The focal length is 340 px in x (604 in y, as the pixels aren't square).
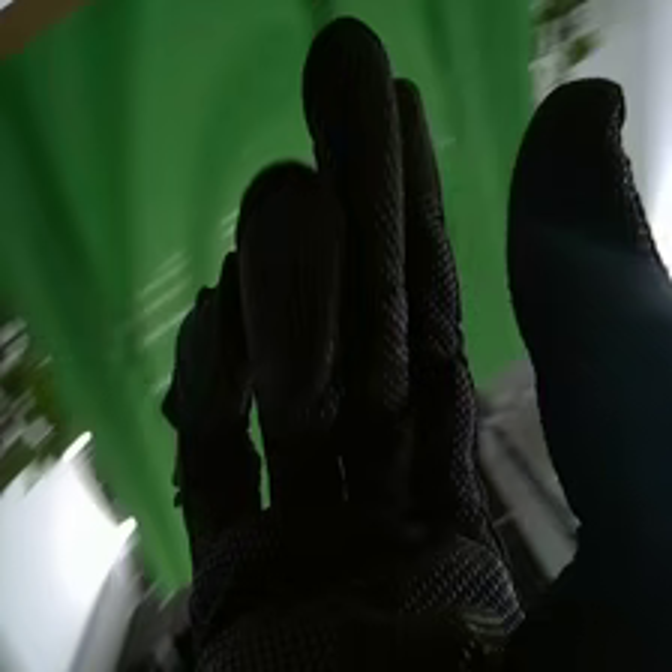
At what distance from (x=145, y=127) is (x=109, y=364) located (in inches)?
18.81

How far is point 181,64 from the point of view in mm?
1046

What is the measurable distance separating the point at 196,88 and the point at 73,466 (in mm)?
2555

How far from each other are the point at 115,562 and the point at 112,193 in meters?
2.590

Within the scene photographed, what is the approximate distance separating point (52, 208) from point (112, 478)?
0.551 m

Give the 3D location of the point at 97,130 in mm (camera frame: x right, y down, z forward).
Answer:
(-755, -357, 1048)

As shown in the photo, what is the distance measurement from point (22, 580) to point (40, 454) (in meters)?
0.495

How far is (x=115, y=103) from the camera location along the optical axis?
40.90 inches

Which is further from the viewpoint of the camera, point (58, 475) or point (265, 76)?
point (58, 475)

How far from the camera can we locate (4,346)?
2.017m

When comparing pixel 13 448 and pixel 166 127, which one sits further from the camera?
pixel 13 448

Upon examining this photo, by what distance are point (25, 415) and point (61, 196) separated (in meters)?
1.583

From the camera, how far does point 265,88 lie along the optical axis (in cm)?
112.2

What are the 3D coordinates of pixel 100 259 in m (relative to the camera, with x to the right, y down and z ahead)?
(-0.795, -0.139, 1.118)

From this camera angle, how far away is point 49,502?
2.456 m

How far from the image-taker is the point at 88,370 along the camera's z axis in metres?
1.155

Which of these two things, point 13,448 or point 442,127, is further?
point 13,448

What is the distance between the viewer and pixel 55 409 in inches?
84.63

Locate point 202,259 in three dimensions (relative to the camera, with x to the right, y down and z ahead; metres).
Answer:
(-0.480, -0.146, 1.186)

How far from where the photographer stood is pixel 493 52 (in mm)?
1160

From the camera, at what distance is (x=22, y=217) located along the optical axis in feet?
3.418
